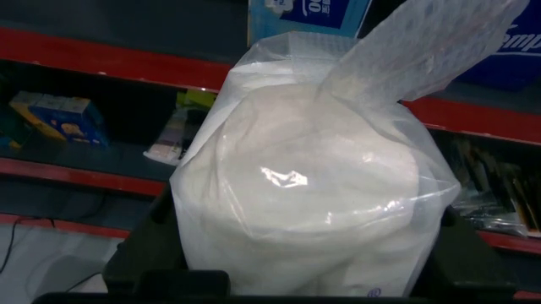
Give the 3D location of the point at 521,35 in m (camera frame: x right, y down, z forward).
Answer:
(0.279, -0.130, 0.304)

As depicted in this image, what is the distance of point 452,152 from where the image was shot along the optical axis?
0.777 metres

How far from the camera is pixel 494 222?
0.689 m

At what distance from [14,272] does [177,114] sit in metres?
0.865

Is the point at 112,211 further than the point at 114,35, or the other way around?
the point at 112,211

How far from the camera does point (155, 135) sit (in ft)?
2.494

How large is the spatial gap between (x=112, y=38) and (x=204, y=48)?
115 millimetres

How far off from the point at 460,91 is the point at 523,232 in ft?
1.934

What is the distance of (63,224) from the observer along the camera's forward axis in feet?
3.301

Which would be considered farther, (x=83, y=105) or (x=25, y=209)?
(x=25, y=209)

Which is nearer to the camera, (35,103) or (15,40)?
(15,40)

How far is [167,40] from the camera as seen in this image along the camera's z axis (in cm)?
35.7

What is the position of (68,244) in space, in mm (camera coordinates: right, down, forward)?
(-748, 344, 1022)

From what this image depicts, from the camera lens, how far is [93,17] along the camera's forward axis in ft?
1.204

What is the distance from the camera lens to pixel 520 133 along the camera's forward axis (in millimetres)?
349

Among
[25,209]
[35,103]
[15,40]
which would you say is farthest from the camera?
[25,209]

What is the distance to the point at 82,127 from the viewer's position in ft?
2.163

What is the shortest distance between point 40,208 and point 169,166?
26.31 inches

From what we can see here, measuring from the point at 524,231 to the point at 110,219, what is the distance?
4.167 feet

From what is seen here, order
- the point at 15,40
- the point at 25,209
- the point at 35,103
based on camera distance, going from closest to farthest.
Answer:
the point at 15,40, the point at 35,103, the point at 25,209

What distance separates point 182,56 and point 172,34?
45 mm

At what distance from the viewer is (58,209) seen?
1.011 metres

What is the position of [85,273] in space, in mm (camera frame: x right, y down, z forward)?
(-661, 436, 986)
